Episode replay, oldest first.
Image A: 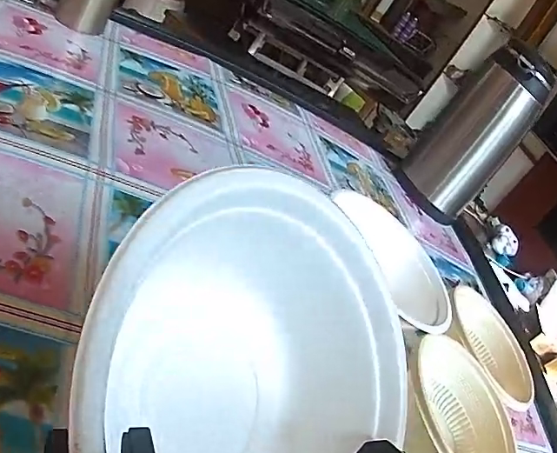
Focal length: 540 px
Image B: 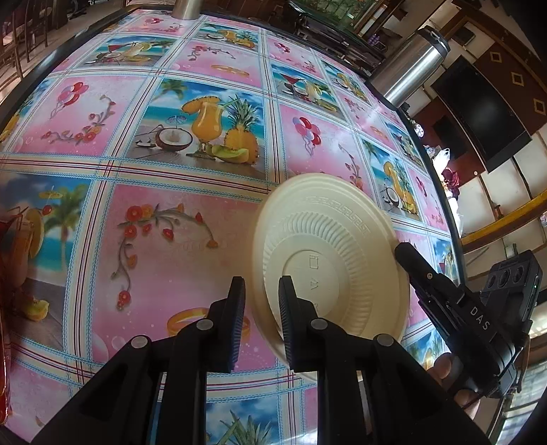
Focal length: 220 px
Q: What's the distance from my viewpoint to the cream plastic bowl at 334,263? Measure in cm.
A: 17.6 centimeters
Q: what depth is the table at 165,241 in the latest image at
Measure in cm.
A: 13.3 centimeters
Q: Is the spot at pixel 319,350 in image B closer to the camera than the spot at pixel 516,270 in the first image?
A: Yes
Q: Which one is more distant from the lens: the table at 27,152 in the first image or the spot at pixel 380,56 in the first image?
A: The spot at pixel 380,56 in the first image
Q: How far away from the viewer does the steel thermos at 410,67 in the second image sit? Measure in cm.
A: 39.0 centimeters
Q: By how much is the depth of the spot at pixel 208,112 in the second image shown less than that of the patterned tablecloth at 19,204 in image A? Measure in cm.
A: 12.0 centimeters
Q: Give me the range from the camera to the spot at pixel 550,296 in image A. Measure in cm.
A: 231.1 centimeters
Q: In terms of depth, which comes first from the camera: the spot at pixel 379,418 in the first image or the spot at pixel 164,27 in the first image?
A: The spot at pixel 379,418 in the first image
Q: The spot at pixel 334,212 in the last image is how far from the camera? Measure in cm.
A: 17.3 centimeters
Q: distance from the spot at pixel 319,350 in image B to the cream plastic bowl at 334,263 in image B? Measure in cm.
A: 11.4 centimeters
